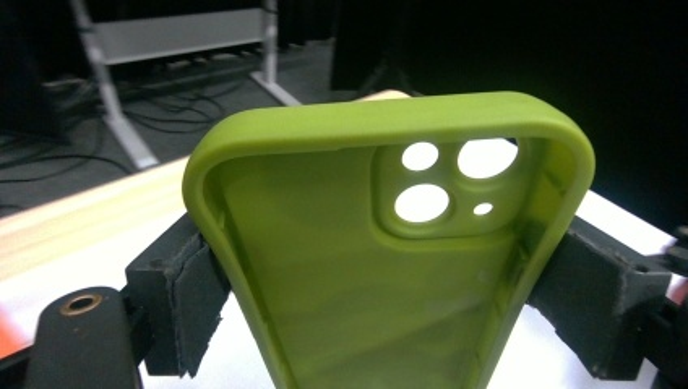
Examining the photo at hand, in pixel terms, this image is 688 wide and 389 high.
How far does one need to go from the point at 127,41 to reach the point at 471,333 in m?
1.66

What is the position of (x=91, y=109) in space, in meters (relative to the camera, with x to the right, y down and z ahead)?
(-1.073, -0.364, 1.485)

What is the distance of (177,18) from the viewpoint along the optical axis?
142.8cm

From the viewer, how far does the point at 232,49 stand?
202.1 cm

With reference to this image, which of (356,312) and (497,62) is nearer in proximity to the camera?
(356,312)

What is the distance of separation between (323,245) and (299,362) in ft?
0.17

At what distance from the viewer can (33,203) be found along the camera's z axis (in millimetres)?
1117

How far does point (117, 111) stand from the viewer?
1412 millimetres

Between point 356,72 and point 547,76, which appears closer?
point 547,76

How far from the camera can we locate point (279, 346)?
0.321ft

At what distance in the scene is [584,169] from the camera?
0.198 feet

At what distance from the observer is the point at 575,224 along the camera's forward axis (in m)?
0.07

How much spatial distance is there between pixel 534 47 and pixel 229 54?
5.347 feet

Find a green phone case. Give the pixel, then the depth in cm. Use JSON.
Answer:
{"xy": [365, 268], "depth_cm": 8.4}

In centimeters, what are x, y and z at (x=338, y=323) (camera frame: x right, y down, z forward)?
(-0.2, 3.5, 9.6)

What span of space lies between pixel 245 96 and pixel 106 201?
1.53m

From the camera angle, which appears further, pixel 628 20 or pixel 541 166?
pixel 628 20

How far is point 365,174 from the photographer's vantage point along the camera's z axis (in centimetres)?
6.9
